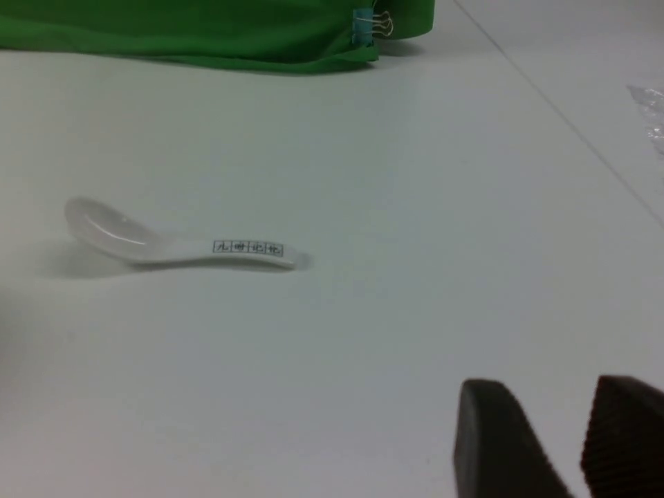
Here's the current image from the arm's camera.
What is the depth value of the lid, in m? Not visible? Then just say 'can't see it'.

can't see it

What is the Euclidean distance between the spot at pixel x=516, y=362 and the spot at pixel x=140, y=216, in m?

0.237

How far does the camera sit from the spot at pixel x=57, y=188, in m?

0.407

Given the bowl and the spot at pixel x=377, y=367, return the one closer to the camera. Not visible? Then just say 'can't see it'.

can't see it

Point to the printed-handle spoon, then give the depth in m. Not visible? Then just say 'can't see it'.

x=178, y=243, 0.362 meters

